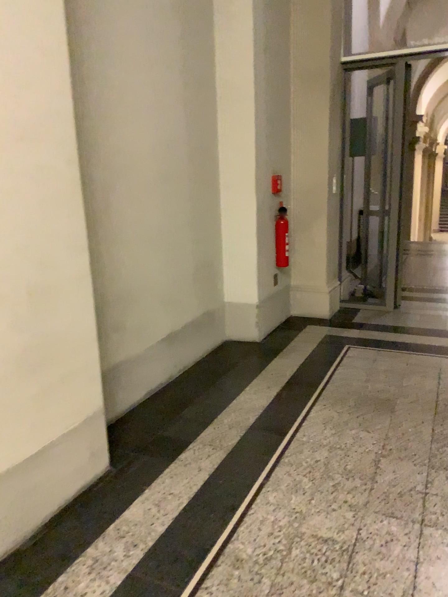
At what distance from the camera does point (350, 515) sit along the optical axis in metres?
1.83

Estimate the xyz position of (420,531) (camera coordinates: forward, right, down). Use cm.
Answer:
(174, 69, 84)

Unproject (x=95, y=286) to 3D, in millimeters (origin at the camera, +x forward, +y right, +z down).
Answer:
(2459, -635, -25)

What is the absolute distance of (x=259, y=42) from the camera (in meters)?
3.45

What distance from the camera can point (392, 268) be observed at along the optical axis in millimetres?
4621

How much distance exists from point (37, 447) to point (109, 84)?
1.72 meters

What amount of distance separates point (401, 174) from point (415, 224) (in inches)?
18.5

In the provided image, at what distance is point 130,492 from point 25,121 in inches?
57.4

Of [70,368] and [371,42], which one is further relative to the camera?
[371,42]

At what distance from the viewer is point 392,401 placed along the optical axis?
108 inches

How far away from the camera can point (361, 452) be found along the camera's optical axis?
2246mm

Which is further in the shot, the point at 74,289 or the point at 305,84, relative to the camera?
the point at 305,84

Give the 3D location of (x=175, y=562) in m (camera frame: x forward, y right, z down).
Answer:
(1.64, -0.16, 0.90)

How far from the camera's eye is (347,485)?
6.59ft

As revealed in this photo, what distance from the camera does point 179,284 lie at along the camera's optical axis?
3.22m

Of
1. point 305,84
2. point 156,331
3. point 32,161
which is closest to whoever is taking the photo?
point 32,161

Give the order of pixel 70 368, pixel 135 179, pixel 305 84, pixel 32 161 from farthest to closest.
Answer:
pixel 305 84
pixel 135 179
pixel 70 368
pixel 32 161

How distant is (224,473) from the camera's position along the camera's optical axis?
2121mm

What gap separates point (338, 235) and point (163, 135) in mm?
2246

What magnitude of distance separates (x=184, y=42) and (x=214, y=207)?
111cm

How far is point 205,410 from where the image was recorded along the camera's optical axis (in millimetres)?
2711

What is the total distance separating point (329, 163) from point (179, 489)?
3.14 meters
